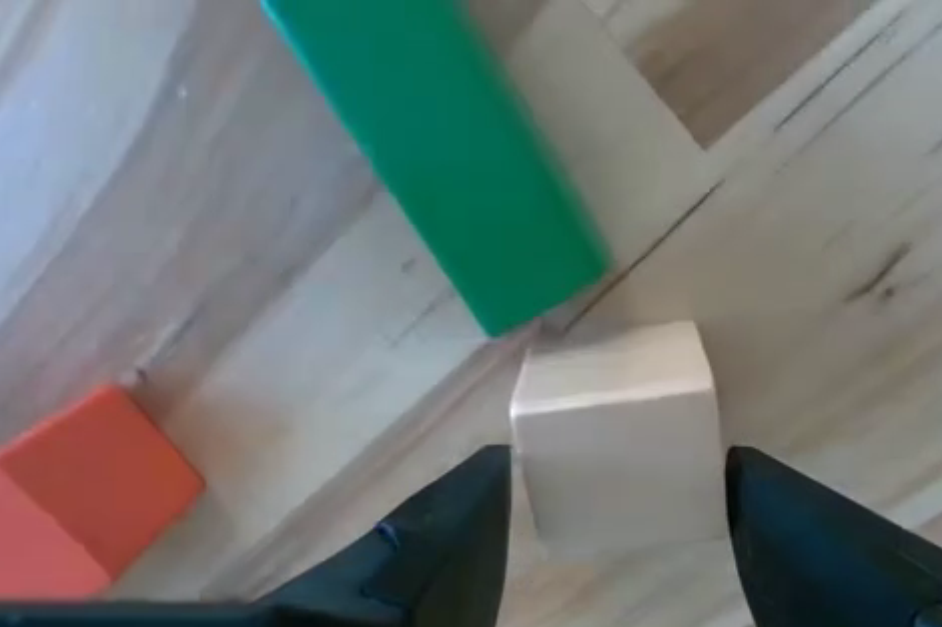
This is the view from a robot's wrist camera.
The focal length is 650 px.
(1) Please say if the red block at 51,513 is on the left or right of the tool.
(A) right
(B) left
Solution: (B)
(2) What planar move lines the claw up with the green bar block at 397,59, no forward motion?
(A) left 35mm, up 65mm
(B) right 35mm, up 65mm
(C) left 35mm, down 65mm
(D) right 35mm, down 65mm
Solution: (A)
(3) Does the robot need to move its hand up or down, as its camera sees things, to point at the plain wood cube at 616,423?
(A) up
(B) down
Solution: (A)
